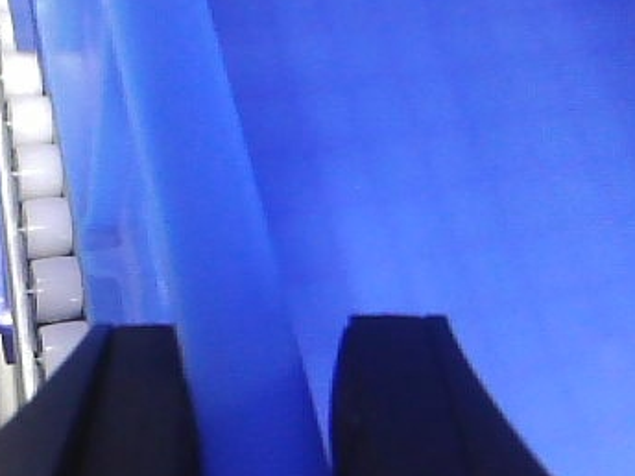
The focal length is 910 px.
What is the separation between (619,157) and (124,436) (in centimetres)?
28.7

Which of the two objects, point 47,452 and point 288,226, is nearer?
point 47,452

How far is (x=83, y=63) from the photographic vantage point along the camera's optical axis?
0.745 feet

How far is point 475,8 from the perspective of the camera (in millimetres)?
352

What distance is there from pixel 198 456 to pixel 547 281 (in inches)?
9.22

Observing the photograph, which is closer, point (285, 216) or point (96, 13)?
point (96, 13)

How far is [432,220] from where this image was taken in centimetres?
31.8

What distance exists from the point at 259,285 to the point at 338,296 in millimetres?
178

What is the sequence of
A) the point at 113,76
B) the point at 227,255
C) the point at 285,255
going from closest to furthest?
the point at 227,255
the point at 113,76
the point at 285,255

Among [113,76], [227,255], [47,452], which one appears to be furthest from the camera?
[113,76]

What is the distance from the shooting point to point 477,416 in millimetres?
92

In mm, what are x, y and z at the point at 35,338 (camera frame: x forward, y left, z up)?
(443, 136, -49)

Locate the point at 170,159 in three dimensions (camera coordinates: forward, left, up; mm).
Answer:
(138, 22, 12)

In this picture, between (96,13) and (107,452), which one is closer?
(107,452)

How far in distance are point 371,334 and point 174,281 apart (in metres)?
0.033

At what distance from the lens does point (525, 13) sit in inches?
14.04

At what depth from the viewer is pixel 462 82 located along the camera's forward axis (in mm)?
341

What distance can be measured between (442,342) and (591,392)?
0.224m

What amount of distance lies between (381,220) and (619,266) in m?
0.085

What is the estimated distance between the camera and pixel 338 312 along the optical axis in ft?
0.987

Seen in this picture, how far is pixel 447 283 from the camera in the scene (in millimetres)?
309

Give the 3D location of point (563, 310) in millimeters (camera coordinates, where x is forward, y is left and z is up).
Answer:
(318, -82, -23)

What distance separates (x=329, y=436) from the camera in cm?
10.8
